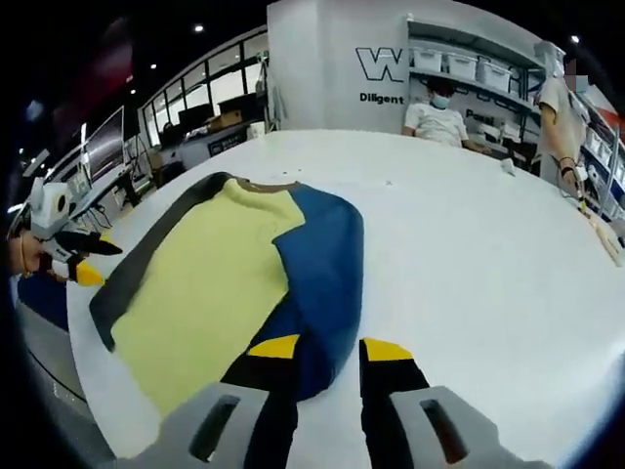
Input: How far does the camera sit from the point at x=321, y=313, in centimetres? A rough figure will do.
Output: I'd say 16 centimetres.
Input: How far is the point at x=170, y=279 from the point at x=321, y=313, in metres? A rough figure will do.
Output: Around 0.21 metres.
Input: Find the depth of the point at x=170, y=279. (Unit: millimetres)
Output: I'd estimate 215 millimetres.
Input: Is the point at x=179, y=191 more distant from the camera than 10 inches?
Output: yes
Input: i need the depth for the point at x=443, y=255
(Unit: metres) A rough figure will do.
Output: That's 0.22 metres.
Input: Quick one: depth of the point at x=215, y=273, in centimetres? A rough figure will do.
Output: 22 centimetres.
